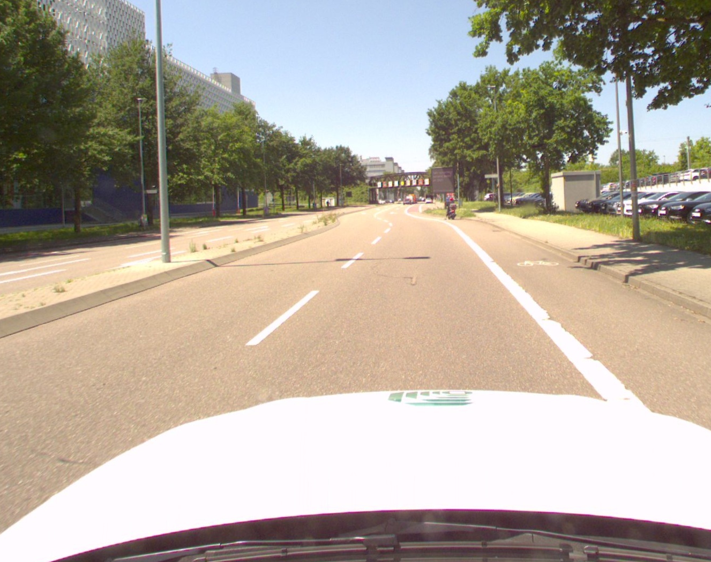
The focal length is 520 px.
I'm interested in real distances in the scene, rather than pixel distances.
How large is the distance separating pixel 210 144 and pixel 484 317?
2367 inches

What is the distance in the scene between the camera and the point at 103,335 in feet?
22.0

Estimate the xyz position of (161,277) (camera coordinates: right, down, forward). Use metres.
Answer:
(-3.58, -0.14, 10.53)

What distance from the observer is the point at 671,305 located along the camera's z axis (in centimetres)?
664

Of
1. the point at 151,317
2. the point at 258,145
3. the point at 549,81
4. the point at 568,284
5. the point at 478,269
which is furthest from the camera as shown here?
the point at 258,145

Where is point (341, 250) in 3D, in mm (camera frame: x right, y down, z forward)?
(-343, -952, 15985)

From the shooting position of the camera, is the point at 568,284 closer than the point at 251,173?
Yes

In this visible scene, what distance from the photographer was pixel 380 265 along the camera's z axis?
1207 cm

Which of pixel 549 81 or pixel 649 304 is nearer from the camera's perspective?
pixel 649 304

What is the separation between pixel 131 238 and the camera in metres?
36.9

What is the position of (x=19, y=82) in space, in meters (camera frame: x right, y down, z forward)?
(-17.78, -10.64, 29.15)

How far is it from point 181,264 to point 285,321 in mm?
6082

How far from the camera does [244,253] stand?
14.8 metres

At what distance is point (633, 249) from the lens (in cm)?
1137

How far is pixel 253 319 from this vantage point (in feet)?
23.4

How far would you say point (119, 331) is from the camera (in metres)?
6.79

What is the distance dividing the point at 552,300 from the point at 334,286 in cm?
376

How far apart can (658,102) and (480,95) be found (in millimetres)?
35501

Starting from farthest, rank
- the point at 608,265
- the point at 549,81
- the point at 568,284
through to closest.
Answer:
the point at 549,81
the point at 608,265
the point at 568,284

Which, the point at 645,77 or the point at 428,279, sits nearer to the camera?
the point at 428,279

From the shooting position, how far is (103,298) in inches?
345

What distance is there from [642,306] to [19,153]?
131 ft

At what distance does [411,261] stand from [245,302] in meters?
5.30
